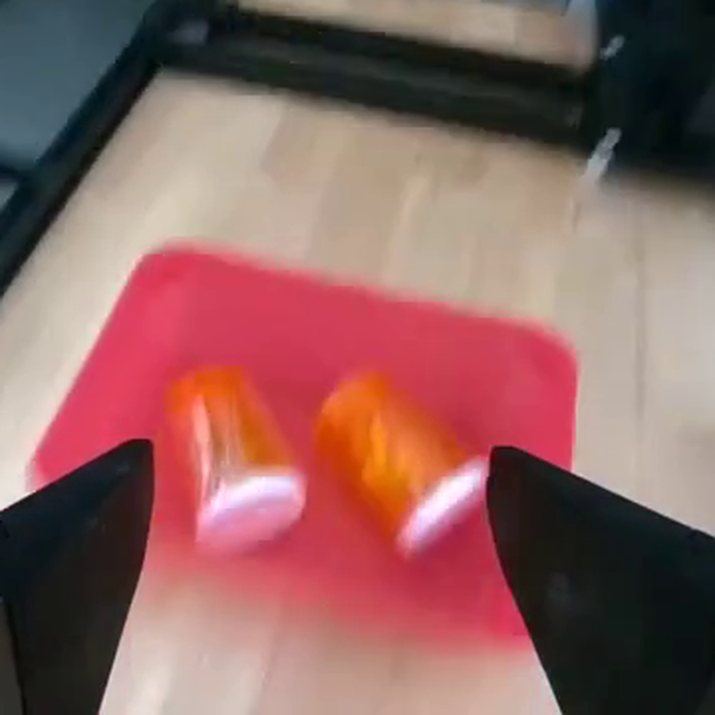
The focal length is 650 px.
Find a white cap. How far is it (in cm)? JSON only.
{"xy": [251, 509], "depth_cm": 23.7}
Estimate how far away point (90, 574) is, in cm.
7.9
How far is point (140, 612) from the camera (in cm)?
26.2
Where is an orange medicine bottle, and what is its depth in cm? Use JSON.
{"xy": [388, 447], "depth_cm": 25.2}
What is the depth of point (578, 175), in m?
0.40
